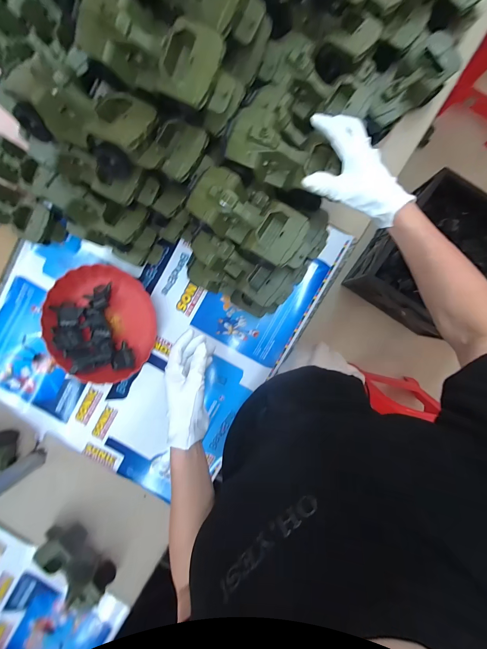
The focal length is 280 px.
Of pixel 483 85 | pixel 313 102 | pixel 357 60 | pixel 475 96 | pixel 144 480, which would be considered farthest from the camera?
pixel 483 85

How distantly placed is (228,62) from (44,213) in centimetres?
43.5

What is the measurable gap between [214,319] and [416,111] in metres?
0.58

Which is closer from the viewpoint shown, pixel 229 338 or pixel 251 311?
pixel 251 311

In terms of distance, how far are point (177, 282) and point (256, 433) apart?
369 mm

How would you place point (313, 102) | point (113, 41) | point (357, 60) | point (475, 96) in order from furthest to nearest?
point (475, 96) > point (313, 102) > point (357, 60) > point (113, 41)

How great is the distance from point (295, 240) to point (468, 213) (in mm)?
932

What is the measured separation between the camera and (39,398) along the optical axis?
649mm

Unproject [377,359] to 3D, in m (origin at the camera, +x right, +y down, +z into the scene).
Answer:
(0.651, 0.170, 1.350)

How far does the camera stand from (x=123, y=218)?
47.5 cm

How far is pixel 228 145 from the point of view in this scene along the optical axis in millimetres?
383

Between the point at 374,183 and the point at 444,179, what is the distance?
31.06 inches

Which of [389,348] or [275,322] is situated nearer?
[275,322]

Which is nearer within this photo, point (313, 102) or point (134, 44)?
point (134, 44)

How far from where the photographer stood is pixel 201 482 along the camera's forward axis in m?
0.38

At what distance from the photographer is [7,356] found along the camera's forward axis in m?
0.64

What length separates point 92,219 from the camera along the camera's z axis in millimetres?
503

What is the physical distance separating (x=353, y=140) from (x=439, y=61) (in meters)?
0.33

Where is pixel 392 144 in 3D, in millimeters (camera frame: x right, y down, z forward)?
(306, -370, 573)

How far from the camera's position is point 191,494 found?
36.5cm

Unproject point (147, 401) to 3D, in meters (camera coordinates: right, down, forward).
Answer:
(-0.218, 0.175, 0.630)

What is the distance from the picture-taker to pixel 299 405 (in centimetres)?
42.0

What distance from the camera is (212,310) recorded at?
0.61m
